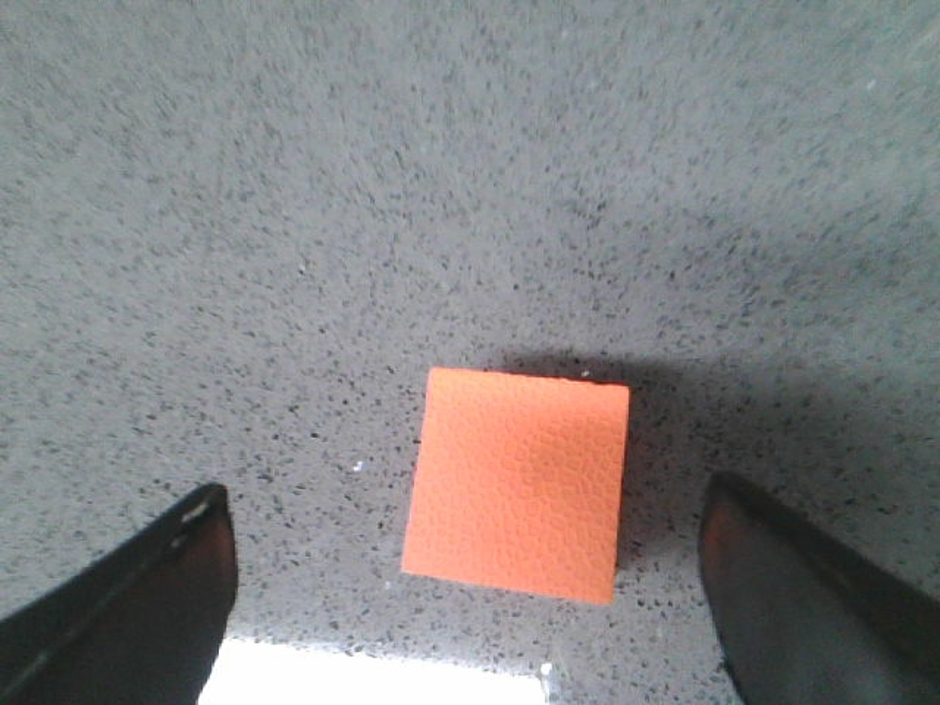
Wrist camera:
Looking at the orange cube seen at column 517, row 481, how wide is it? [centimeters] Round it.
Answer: about 6 centimeters
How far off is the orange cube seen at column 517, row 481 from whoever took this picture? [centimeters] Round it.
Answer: about 21 centimeters
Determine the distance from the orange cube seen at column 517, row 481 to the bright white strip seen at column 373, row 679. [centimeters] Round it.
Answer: about 11 centimeters
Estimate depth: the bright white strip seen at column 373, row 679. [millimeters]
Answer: about 260 millimeters
